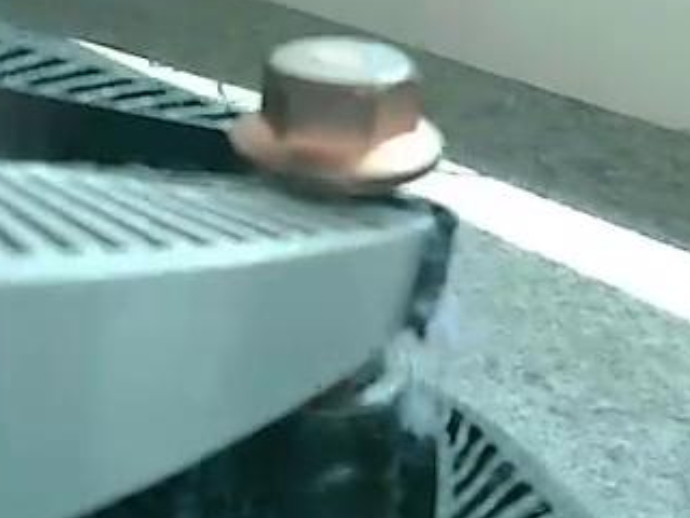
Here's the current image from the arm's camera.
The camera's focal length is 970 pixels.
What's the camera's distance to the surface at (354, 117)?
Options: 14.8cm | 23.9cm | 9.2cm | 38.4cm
9.2cm
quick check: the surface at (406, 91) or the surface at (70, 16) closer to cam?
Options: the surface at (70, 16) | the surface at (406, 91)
the surface at (406, 91)
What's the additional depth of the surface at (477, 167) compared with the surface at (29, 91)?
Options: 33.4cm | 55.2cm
33.4cm
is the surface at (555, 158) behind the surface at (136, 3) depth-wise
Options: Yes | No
No
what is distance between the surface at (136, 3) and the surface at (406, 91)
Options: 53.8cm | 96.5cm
53.8cm
